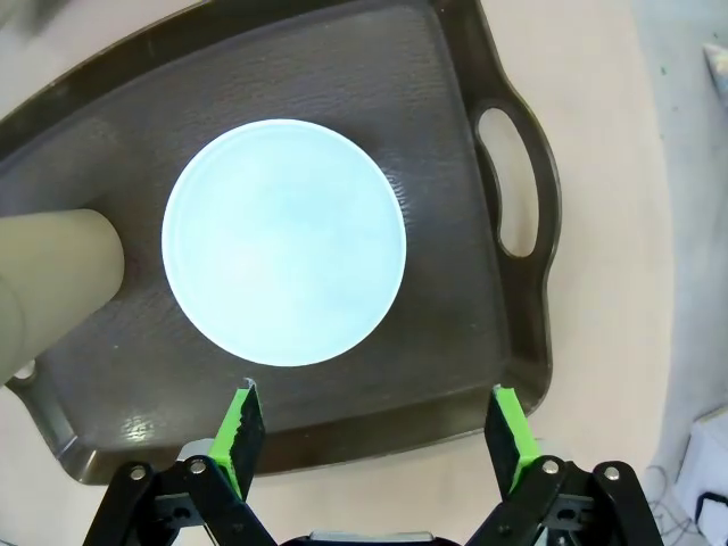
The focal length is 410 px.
The camera depth at the point at (241,157) is 16.8cm.
Of the point at (243,308) and the point at (615,296), nearest the camera position is the point at (243,308).
The camera is separated from the point at (660,388) by 27.3cm.
The camera is separated from the point at (347,251) by 18.1cm.
The range from the camera to the point at (534,309) is 23.1cm.
The z-distance from the camera to the point at (96,296) is 20.8cm.
